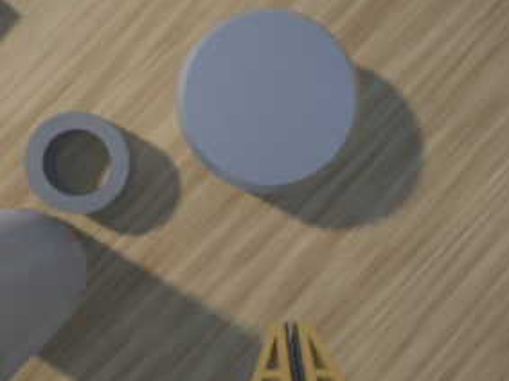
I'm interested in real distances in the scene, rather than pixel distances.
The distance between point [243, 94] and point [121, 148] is 6.4 centimetres.
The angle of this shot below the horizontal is 84 degrees.
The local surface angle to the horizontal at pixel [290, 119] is 0 degrees.
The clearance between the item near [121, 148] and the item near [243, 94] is 2.7 centimetres.
